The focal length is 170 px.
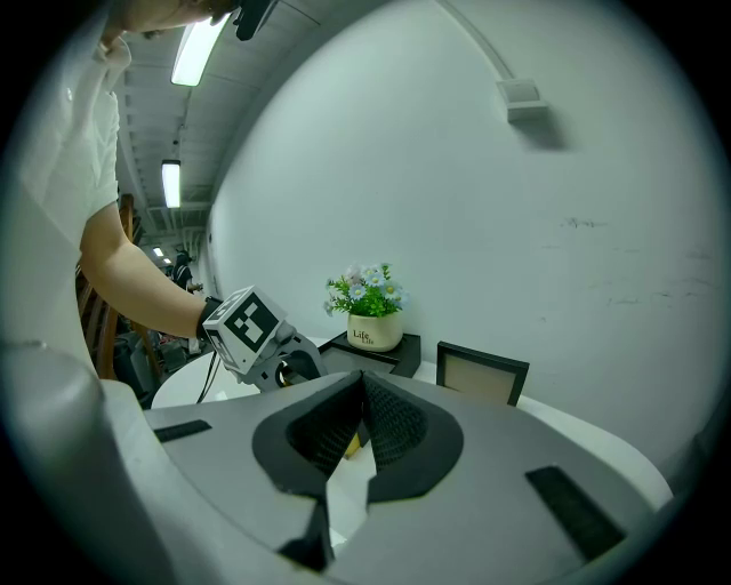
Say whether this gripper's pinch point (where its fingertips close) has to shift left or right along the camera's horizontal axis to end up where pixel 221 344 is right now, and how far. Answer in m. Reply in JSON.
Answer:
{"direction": "left", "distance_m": 0.155}

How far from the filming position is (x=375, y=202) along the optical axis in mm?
429

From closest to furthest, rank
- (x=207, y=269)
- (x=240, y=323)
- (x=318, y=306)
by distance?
(x=240, y=323), (x=318, y=306), (x=207, y=269)

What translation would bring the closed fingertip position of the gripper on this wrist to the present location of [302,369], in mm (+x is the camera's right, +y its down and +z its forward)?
(-96, 78, 151)

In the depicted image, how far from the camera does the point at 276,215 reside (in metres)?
0.745

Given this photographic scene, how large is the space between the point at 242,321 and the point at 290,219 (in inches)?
24.92

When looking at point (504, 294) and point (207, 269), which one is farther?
point (207, 269)

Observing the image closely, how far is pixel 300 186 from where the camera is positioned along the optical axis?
1.963 feet

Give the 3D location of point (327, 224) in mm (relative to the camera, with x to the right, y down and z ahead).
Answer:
(-127, -215, 550)

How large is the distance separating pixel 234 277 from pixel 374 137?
1676mm

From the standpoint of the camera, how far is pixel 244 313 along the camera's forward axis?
17.2 cm

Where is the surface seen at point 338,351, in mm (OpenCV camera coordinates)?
(-64, 150, 400)

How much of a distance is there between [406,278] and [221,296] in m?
3.000

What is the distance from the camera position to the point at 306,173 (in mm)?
568

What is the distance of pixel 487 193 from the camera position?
0.902 feet

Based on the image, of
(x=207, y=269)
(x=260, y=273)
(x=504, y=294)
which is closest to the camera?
(x=504, y=294)

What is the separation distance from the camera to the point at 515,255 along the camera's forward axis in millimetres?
268

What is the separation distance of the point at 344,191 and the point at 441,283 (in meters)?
0.384

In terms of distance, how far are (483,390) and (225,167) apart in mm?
2464

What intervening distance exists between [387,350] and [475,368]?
172 mm

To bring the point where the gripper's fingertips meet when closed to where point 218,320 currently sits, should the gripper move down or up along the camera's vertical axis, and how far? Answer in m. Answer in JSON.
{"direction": "up", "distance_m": 0.020}

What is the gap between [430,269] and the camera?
0.379 meters

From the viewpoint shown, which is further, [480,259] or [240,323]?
[480,259]

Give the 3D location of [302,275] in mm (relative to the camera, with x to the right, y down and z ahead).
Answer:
(-261, -54, 691)

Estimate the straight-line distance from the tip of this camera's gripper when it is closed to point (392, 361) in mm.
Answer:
244

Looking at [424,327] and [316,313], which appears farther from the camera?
[316,313]

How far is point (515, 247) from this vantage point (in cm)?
26.5
